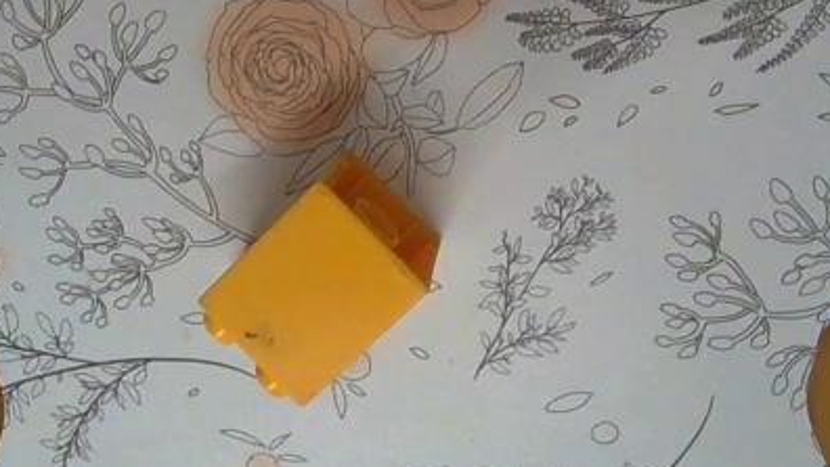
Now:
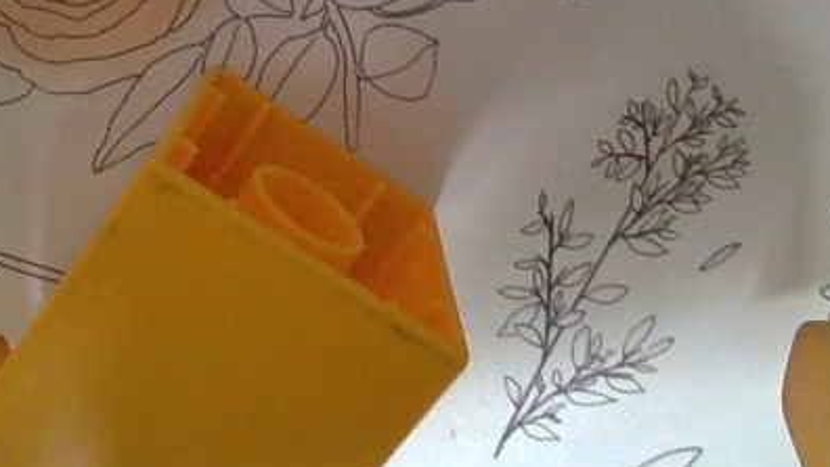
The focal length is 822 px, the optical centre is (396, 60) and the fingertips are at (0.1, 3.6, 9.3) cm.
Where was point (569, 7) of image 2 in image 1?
[521, 136]
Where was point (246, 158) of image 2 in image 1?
[355, 195]
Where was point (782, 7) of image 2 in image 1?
[633, 146]
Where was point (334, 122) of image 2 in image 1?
[401, 183]
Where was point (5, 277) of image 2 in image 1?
[237, 242]
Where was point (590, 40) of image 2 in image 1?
[531, 154]
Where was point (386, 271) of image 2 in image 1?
[408, 252]
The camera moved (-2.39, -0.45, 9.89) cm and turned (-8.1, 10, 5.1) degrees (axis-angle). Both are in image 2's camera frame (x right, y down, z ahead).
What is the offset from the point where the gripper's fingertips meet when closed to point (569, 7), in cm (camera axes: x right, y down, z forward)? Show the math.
Match in image 1: (521, 136)
Lens distortion: small
Corrected for the turn = (521, 136) rotated by (8.1, -10, -5.1) degrees = (377, 14)
Parallax in x = 377 - 569 = -192 px
Pixels from centre = 377 - 396 = -19 px
Depth = (focal length * move right - pixels from centre * move ahead) / parallax = (822 * (-2.39) - (-19) * 9.89) / (-192) = (-1964.58 - (-187.91)) / (-192) = -1776.67 / (-192) = 9.3 cm
Right of the camera = (x - centre x) * depth / focal length = (569 - 396) * 9.3 / 822 = 2.0 cm
Down from the camera = (y - centre y) * depth / focal length = (7 - 60) * 9.3 / 822 = -0.6 cm
Offset = (right, down, depth) - fingertips = (2.0, -0.6, 9.3) - (0.1, 3.6, 9.3) = (1.9, -4.2, 0.0) cm
Would the fingertips close on that exact spot? no
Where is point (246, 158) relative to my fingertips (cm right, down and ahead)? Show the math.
Match in image 1: (355, 195)
Lens distortion: small
Corrected for the turn = (355, 195) rotated by (8.1, -10, -5.1) degrees = (217, 89)
Parallax in y = 89 - 158 = -69 px
Pixels from centre = 89 - 60 = 29 px
Depth = (focal length * move down - pixels from centre * move ahead) / parallax = (822 * (-0.45) - 29 * 9.89) / (-69) = (-369.9 - 286.81) / (-69) = -656.71 / (-69) = 9.5 cm
Right of the camera = (x - centre x) * depth / focal length = (246 - 396) * 9.5 / 822 = -1.7 cm
Down from the camera = (y - centre y) * depth / focal length = (158 - 60) * 9.5 / 822 = 1.1 cm
Offset = (right, down, depth) - fingertips = (-1.7, 1.1, 9.5) - (0.1, 3.6, 9.3) = (-1.8, -2.5, 0.2) cm
Would the fingertips close on that exact spot? no
